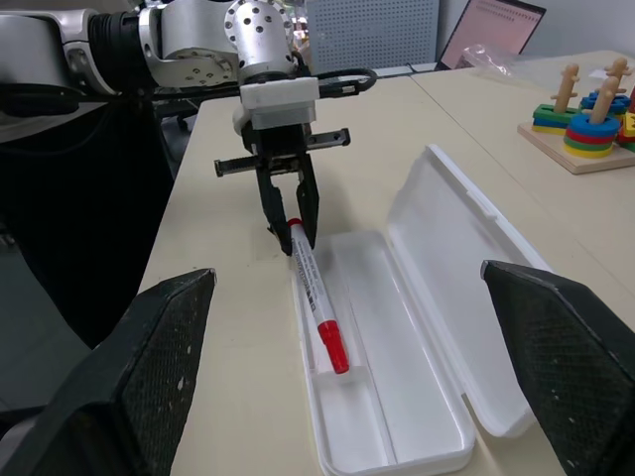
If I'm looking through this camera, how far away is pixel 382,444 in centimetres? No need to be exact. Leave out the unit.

24

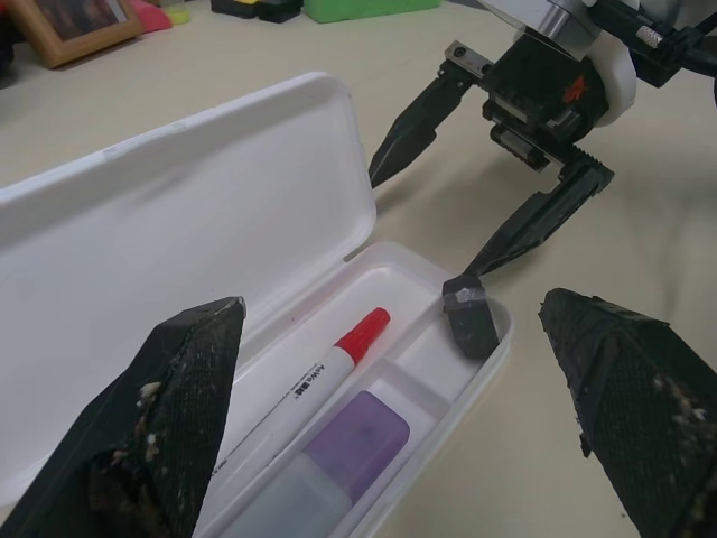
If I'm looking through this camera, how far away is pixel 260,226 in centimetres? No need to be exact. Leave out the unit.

20

